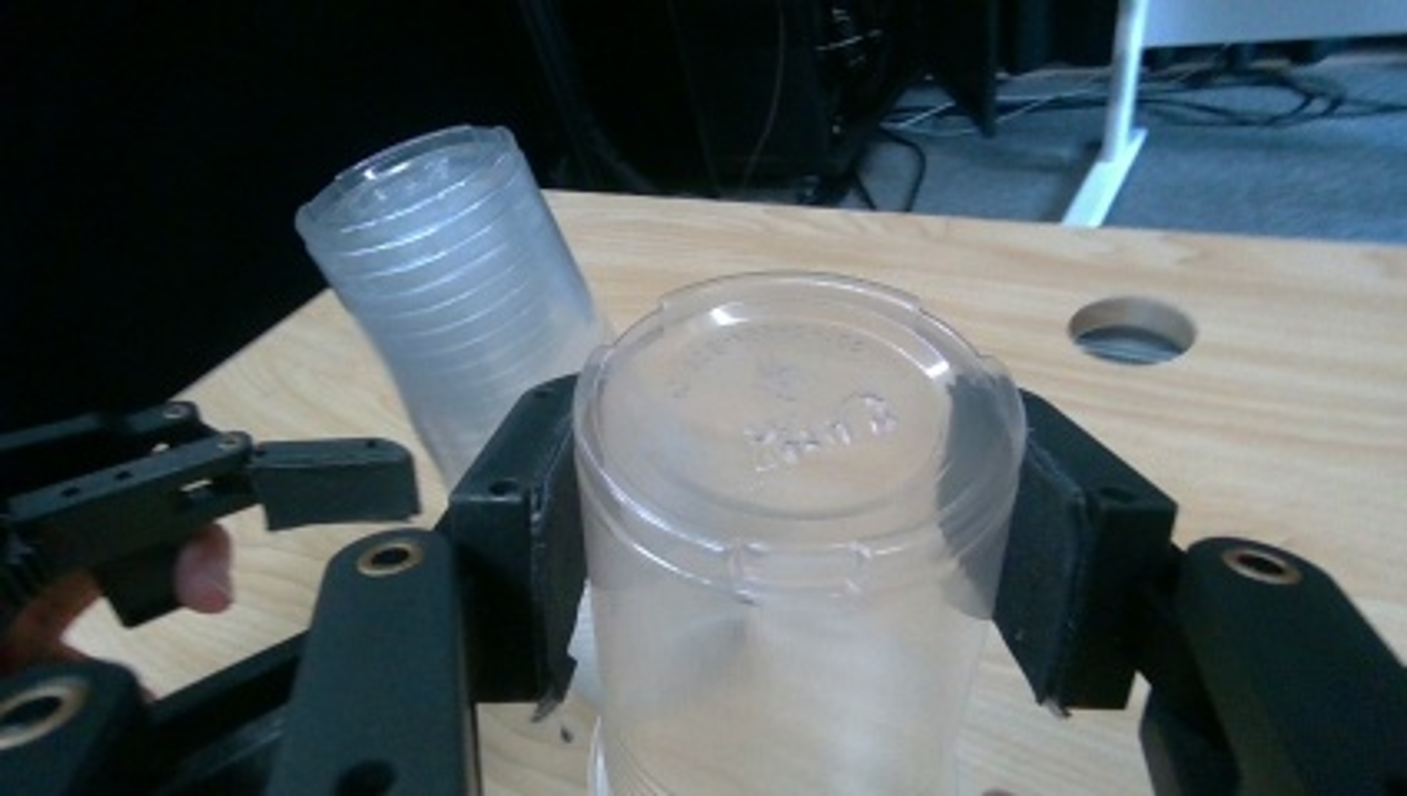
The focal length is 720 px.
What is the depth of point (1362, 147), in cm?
136.7
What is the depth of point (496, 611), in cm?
7.3
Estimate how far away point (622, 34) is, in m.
1.466
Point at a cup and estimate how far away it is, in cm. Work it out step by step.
Position in the image: (804, 426)
Opposite edges: (585, 533), (1003, 533)
Size in pixels = 1003 − 585 = 418 px
Actual size ≈ 4.5 cm
Depth = focal length × actual size / size in pixels = 720 × 4.5 / 418 = 7.8 cm
